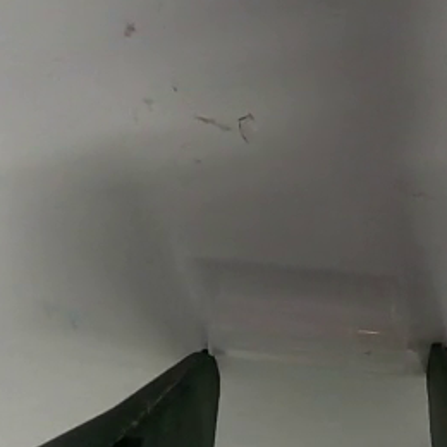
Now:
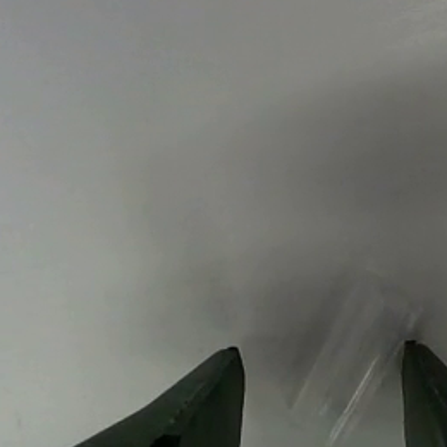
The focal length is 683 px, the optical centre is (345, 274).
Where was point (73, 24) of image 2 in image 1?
out of view
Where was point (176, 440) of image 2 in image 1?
on the gripper
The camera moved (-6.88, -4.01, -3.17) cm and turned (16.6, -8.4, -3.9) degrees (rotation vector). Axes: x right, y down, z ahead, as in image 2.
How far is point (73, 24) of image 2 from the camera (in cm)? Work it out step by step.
Match in image 1: out of view, so can't triangulate
Depth by eye ≈ 13.5 cm
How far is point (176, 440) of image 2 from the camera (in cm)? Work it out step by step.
Match in image 1: it moves with the camera, so can't triangulate
Depth by eye ≈ 9.3 cm
